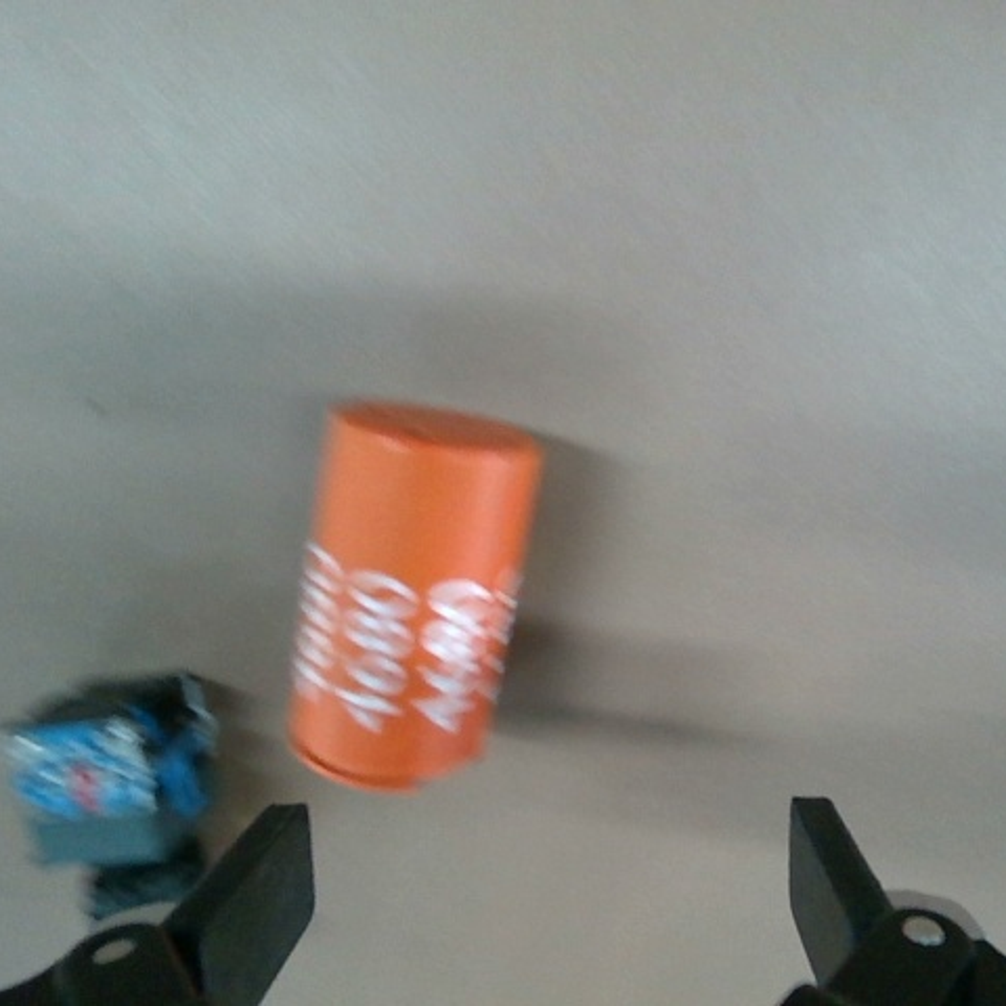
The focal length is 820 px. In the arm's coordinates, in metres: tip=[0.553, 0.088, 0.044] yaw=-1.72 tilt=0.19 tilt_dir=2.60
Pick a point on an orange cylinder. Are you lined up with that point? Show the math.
Orange cylinder: pixel (416, 598)
Spot straight below the gripper: (581, 693)
Error right in the image ≈ -0.030 m
Error up in the image ≈ 0.042 m
Image right, in the arm's axes = (cos(yaw), sin(yaw)) = (cos(-1.72), sin(-1.72)) = (-0.149, -0.989)
Image up, in the arm's axes = (-sin(yaw), cos(yaw)) = (0.989, -0.149)
Move = error right × image right + error up × image up = -0.030 × (-0.149, -0.989) + 0.042 × (0.989, -0.149) = (0.046, 0.023) m
New position = tip + move = (0.553, 0.088) + (0.046, 0.023) = (0.599, 0.111) m
Length of the move = √(0.046² + 0.023²) = 0.051 m
Lined up (within 0.02 m)? 0.051 ≥ 0.02, so no
